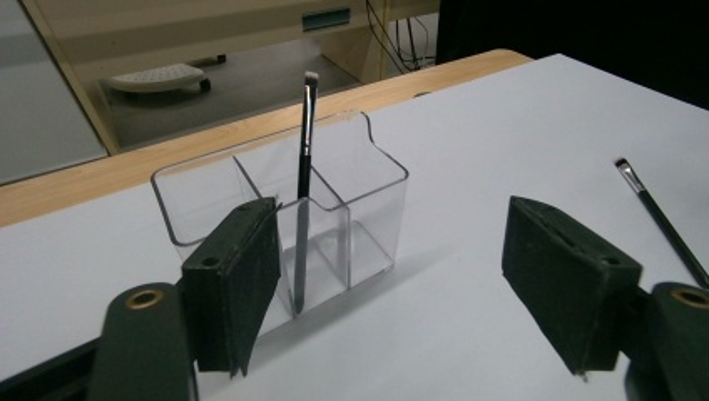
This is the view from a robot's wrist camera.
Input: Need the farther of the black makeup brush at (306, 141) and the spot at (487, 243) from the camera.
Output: The spot at (487, 243)
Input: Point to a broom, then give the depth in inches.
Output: No broom in view, so I can't say.
